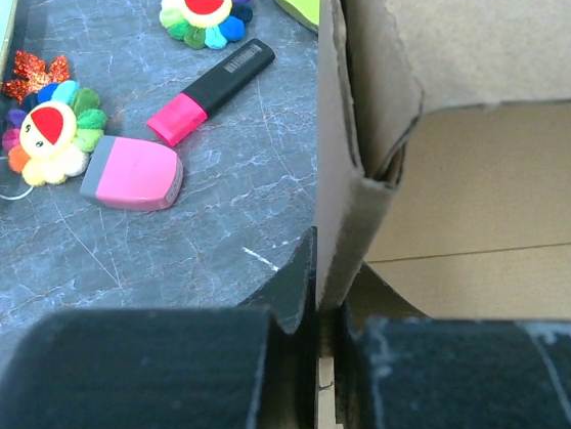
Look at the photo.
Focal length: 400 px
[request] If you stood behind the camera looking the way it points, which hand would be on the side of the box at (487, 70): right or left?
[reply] Right.
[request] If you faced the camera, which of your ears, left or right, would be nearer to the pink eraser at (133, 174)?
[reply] Right.
